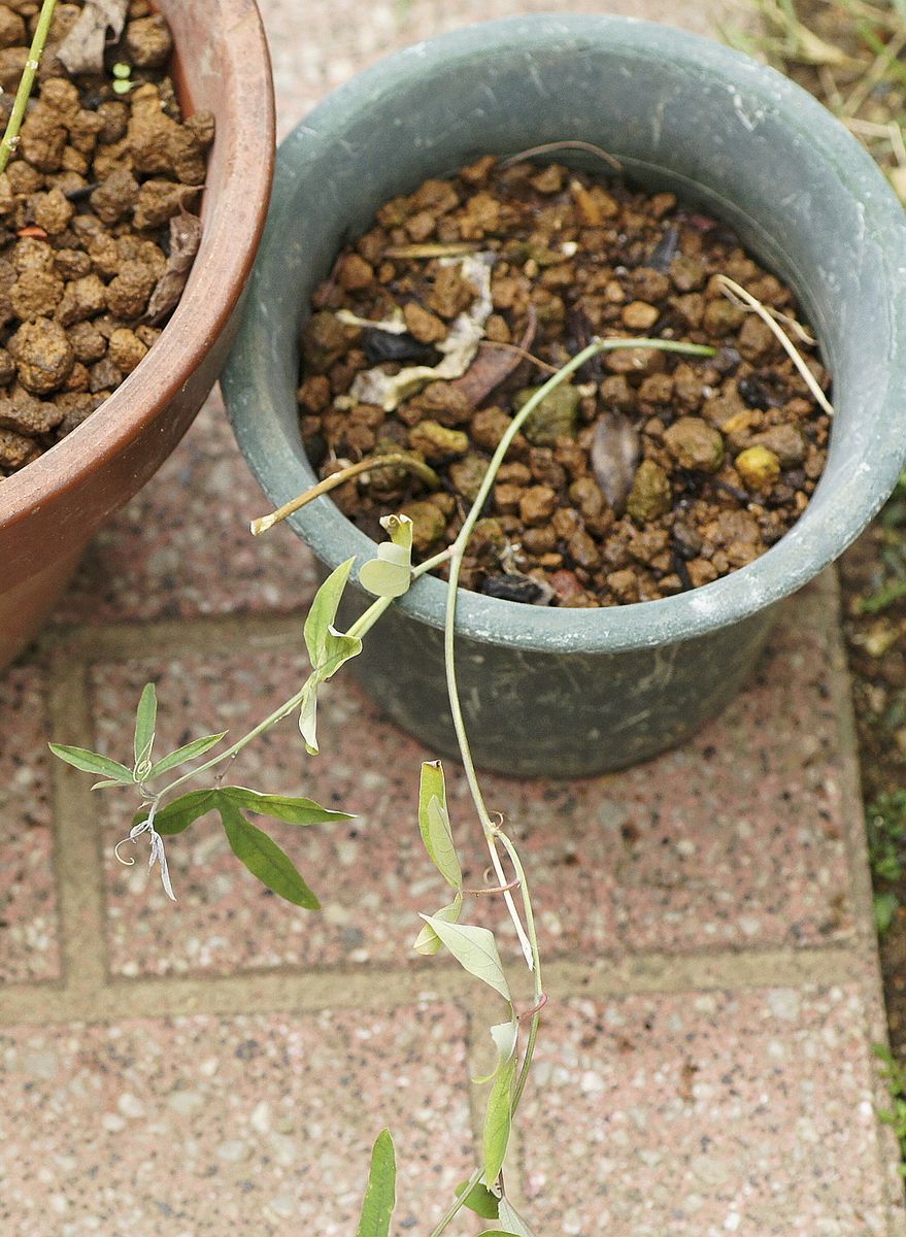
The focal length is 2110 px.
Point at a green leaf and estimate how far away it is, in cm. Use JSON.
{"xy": [282, 806], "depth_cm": 46.6}
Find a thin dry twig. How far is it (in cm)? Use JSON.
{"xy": [781, 336], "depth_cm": 54.1}
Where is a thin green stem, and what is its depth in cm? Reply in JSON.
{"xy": [298, 695], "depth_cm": 46.3}
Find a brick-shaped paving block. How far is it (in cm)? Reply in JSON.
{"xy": [575, 837], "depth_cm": 60.0}
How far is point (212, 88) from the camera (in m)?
0.499
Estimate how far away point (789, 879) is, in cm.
59.7
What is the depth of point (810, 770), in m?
0.607
